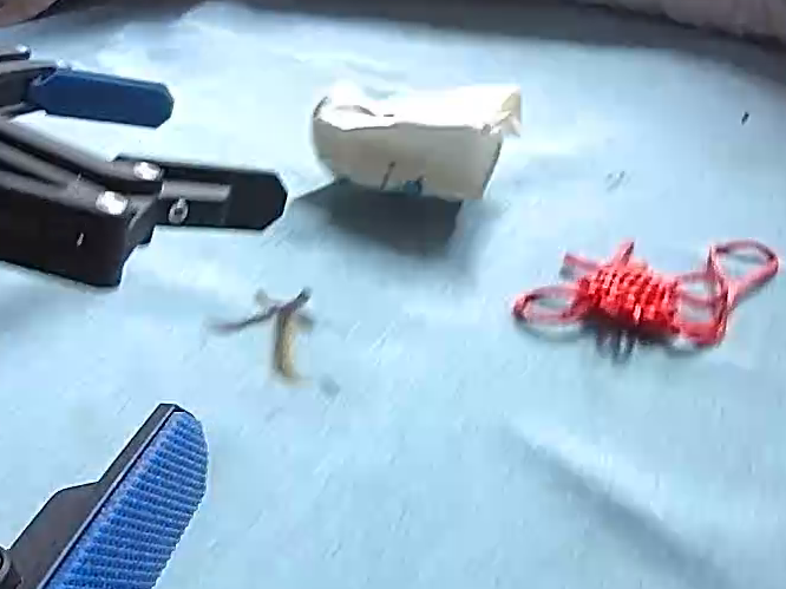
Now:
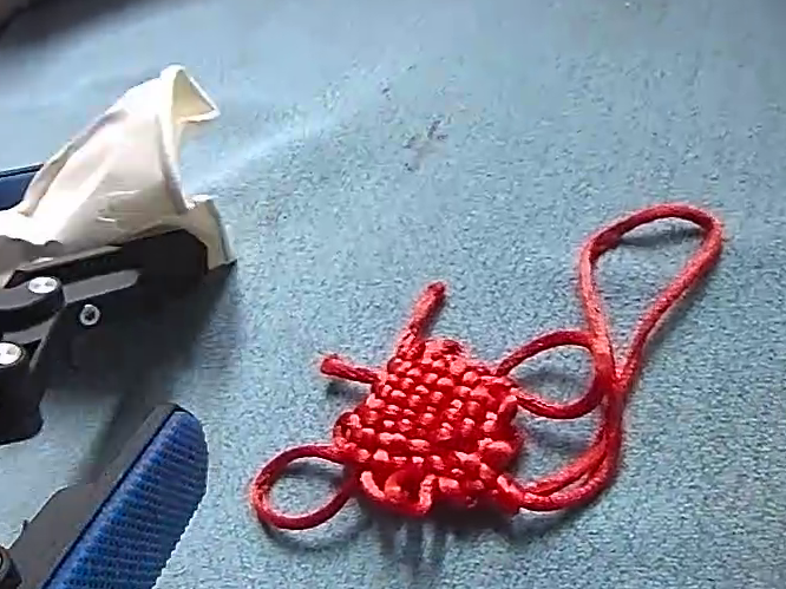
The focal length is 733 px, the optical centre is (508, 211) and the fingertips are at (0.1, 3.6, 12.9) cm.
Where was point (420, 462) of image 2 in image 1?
[631, 304]
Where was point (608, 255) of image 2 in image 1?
[721, 256]
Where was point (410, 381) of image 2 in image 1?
[623, 271]
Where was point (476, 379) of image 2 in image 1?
[658, 280]
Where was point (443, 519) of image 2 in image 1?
[635, 333]
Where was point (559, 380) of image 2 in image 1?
[698, 292]
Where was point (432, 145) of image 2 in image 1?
[622, 182]
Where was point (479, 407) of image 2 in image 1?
[661, 291]
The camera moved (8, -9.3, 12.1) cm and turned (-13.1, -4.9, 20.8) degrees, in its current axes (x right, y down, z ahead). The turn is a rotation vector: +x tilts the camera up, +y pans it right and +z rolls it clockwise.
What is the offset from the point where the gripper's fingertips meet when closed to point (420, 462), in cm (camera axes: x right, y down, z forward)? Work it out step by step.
Same point in image 1: (631, 304)
Lens distortion: small
Without the rotation = (631, 304) rotated by (13.1, 4.9, -20.8) degrees = (691, 77)
Shift in y = 77 - 462 = -385 px
Pixels from centre = 77 - 211 = -134 px
Depth = (focal length * move down - pixels from centre * move ahead) / shift = (733 * (-9.3) - (-134) * 12.1) / (-385) = (-6816.9 - (-1621.4)) / (-385) = -5195.5 / (-385) = 13.5 cm
Right of the camera ≈ -1.7 cm
Down from the camera ≈ 4.9 cm
From the fingertips = (right, down, depth) - fingertips = (-1.7, 4.9, 13.5) - (0.1, 3.6, 12.9) = (-1.8, 1.3, 0.6) cm
Would closing now pinch that exact spot? maybe
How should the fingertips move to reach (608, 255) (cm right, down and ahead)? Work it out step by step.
Same point in image 1: (721, 256)
Lens distortion: small
Without the rotation = (721, 256) rotated by (13.1, 4.9, -20.8) degrees = (767, -6)
Shift in y = -6 - 255 = -261 px
Pixels from centre = -6 - 211 = -217 px
Depth = (focal length * move down - pixels from centre * move ahead) / shift = (733 * (-9.3) - (-217) * 12.1) / (-261) = (-6816.9 - (-2625.7)) / (-261) = -4191.2 / (-261) = 16.1 cm
Right of the camera = (x - centre x) * depth / focal length = (608 - 508) * 16.1 / 733 = 2.2 cm
Down from the camera = (y - centre y) * depth / focal length = (255 - 211) * 16.1 / 733 = 1.0 cm
From the fingertips = (right, down, depth) - fingertips = (2.2, 1.0, 16.1) - (0.1, 3.6, 12.9) = (2.1, -2.6, 3.2) cm
Would closing now pinch that exact spot? no
